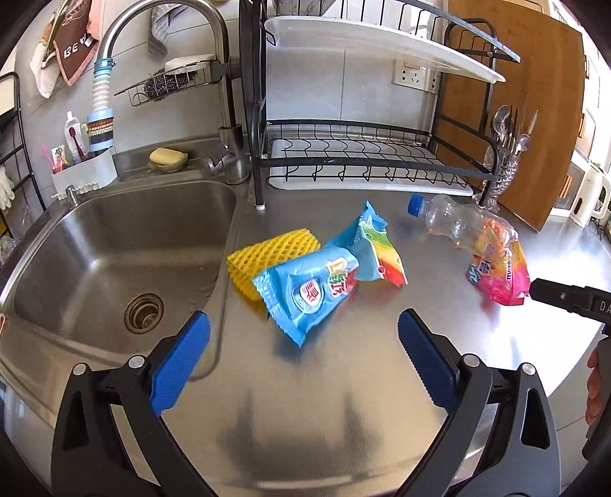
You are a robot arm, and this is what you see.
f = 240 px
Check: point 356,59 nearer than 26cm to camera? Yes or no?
no
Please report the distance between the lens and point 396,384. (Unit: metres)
0.148
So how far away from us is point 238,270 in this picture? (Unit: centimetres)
19.8
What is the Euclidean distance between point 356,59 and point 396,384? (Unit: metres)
0.557
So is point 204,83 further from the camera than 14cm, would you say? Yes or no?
yes
